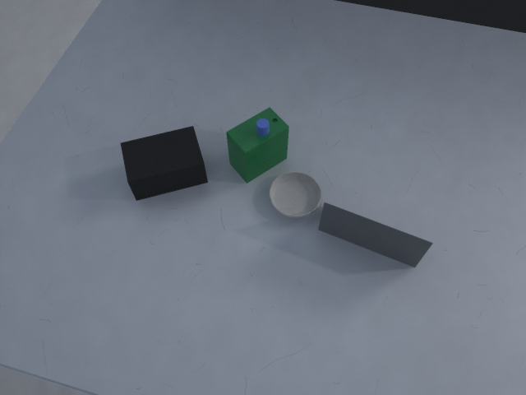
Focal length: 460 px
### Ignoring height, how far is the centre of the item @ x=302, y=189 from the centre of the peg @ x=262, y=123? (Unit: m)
about 0.071m

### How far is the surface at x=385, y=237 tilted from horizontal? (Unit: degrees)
about 90 deg

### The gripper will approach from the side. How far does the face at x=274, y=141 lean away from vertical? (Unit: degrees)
about 0 deg

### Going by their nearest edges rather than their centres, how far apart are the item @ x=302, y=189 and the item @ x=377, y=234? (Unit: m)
about 0.010m

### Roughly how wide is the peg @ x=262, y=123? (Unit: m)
about 0.015m

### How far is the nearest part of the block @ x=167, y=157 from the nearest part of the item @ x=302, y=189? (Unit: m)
about 0.085m

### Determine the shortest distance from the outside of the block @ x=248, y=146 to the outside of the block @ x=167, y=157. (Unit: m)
about 0.036m

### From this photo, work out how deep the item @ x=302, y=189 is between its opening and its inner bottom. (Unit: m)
about 0.012m

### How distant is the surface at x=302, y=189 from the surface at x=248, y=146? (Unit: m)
about 0.099m

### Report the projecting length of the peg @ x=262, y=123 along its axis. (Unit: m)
about 0.015m

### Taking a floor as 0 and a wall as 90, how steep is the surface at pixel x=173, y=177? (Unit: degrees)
about 90 deg

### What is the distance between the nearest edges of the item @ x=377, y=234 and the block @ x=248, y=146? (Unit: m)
about 0.090m

